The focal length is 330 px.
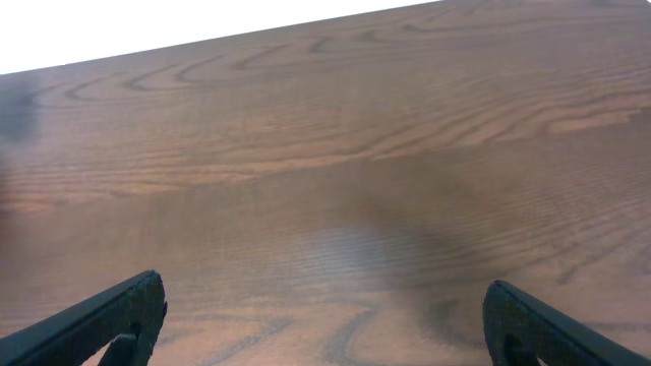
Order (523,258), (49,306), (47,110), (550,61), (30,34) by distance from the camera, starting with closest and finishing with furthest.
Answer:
(523,258) → (49,306) → (550,61) → (47,110) → (30,34)

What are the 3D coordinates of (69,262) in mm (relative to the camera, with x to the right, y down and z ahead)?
(-299, 96, 386)

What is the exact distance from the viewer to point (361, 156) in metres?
0.421

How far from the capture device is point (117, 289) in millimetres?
78

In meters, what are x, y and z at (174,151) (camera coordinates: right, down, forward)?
(-0.210, -0.042, 0.467)

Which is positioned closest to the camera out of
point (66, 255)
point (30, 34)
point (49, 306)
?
point (49, 306)

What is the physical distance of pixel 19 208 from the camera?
1.451 feet

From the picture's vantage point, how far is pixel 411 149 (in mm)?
417

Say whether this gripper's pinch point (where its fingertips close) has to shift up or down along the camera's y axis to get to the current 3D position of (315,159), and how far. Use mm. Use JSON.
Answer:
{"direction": "up", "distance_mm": 64}

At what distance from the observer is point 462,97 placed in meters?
0.457

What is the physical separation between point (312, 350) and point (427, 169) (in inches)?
9.36

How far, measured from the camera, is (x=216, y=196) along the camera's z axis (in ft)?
1.360

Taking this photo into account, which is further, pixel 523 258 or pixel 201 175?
pixel 201 175

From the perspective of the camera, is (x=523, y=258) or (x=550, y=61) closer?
(x=523, y=258)

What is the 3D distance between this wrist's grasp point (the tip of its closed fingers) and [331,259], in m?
0.259

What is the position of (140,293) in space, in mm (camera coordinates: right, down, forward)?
(-46, 29, 84)

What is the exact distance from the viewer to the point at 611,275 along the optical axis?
0.305 m

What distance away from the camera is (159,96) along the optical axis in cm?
54.3

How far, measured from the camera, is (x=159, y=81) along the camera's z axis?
1.861ft

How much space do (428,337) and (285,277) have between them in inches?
5.86

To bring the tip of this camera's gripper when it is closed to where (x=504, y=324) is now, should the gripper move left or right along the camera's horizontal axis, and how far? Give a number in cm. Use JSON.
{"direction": "right", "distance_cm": 4.7}

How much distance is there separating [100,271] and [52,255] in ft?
0.249

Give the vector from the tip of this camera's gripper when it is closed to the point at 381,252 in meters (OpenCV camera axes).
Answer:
(0.063, 0.040, 0.251)

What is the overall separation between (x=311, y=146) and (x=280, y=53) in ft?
0.735

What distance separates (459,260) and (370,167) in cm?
14.8

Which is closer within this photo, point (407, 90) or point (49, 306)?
point (49, 306)

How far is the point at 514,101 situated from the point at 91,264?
0.569 metres
